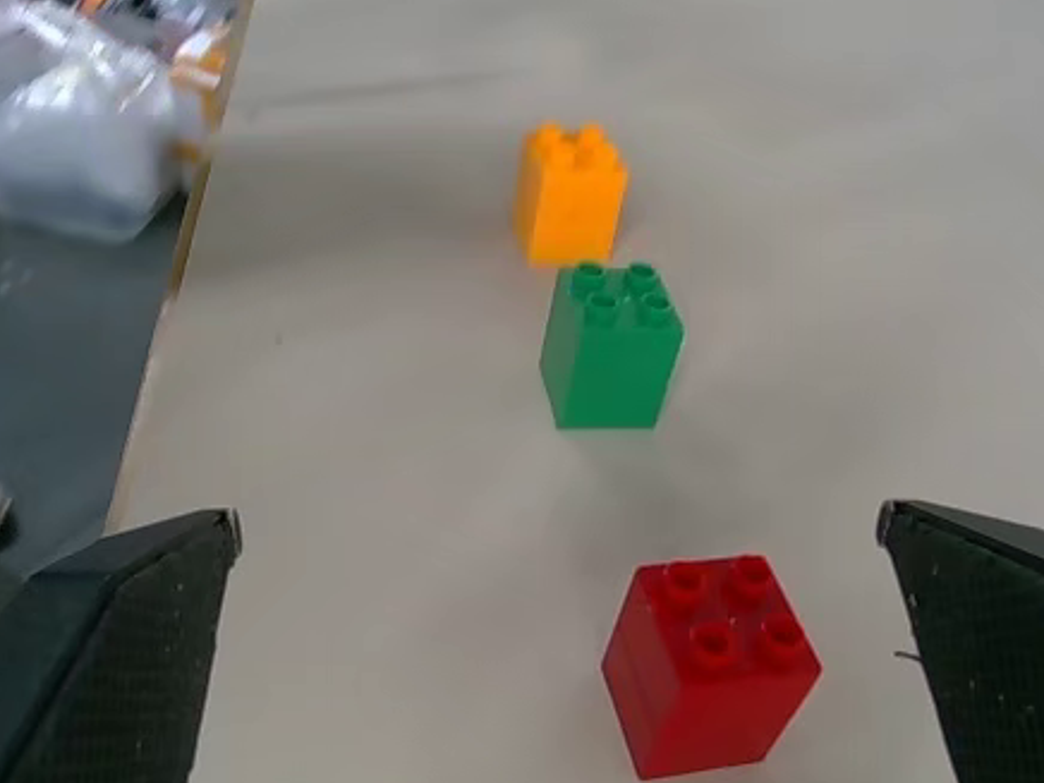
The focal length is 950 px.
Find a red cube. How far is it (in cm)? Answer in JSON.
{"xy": [707, 664], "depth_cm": 18.1}
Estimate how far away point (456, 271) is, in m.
0.333
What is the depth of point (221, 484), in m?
0.247
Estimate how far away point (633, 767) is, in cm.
20.4
